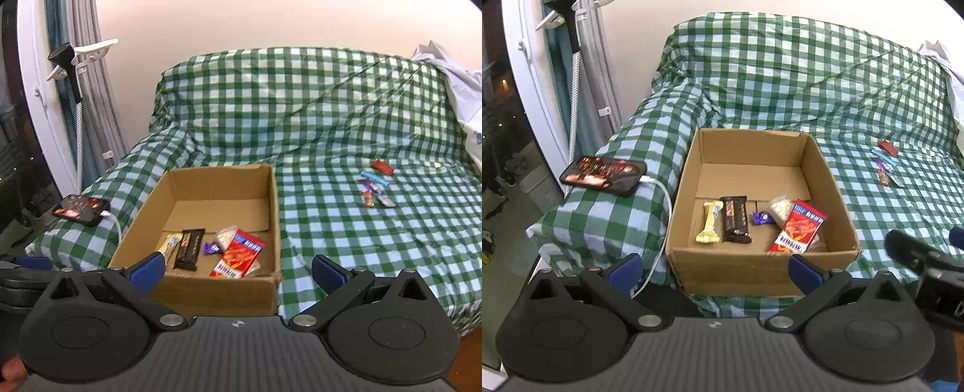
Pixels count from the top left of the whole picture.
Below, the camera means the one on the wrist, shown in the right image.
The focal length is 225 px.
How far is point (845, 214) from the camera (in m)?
0.318
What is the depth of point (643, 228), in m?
0.309
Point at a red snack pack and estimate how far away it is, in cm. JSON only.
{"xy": [798, 231], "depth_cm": 36.7}
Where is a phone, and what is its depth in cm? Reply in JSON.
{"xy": [604, 175], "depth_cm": 33.2}
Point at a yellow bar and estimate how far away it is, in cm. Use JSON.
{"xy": [709, 221], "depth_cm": 40.3}
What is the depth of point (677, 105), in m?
0.567
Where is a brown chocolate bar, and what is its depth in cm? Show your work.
Location: (736, 219)
Edge pixels: (723, 221), (747, 219)
Size in the image = sqrt((747 - 723)^2 + (221 - 219)^2) = 24 px
Actual size: about 4.7 cm
Distance from the camera = focal length * actual size / size in the image = 225 * 4.7 / 24 = 44.1 cm
